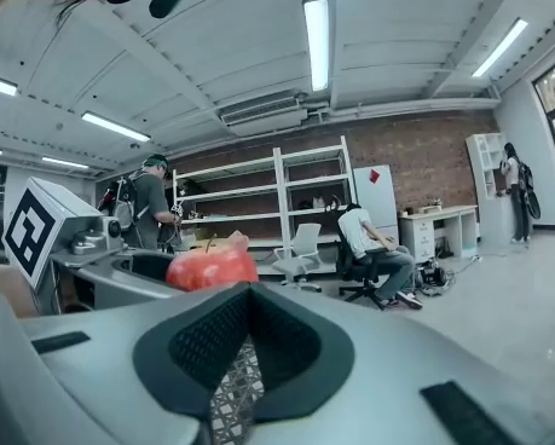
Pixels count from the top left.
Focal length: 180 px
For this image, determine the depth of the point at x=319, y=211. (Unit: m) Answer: The point at x=319, y=211 lies at roughly 2.245 meters from the camera.
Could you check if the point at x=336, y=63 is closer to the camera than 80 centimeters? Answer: No.
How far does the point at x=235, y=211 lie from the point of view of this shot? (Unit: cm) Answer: The camera is separated from the point at x=235, y=211 by 300.4 centimeters.
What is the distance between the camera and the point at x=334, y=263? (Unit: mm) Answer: The range from the camera to the point at x=334, y=263 is 2390 millimeters.
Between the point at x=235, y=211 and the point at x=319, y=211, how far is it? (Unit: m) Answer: Measured point to point, the point at x=319, y=211 and the point at x=235, y=211 are 1.436 meters apart.
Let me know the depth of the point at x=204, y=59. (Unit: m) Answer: The range from the camera to the point at x=204, y=59 is 1.326 meters.
